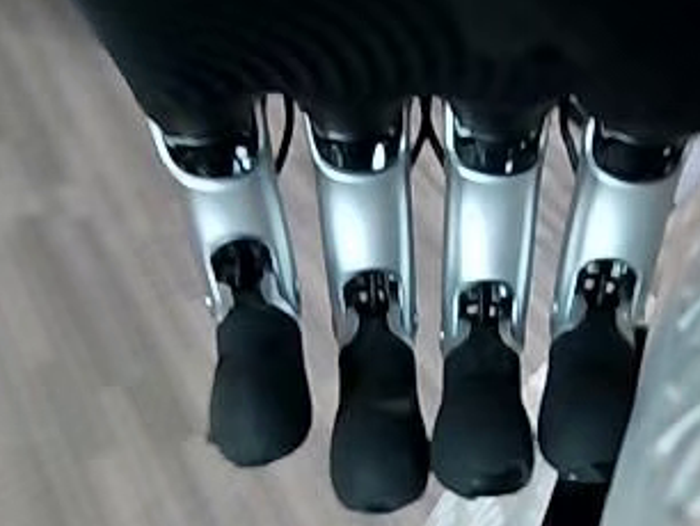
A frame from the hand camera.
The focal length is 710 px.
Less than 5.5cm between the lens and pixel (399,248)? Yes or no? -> No.
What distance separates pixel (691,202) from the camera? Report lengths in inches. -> 4.5in.
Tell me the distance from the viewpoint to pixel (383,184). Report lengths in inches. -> 4.5in.
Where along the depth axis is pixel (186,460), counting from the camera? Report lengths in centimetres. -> 85.3cm.
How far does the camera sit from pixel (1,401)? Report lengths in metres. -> 0.835m.
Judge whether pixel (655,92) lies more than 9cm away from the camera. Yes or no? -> No.
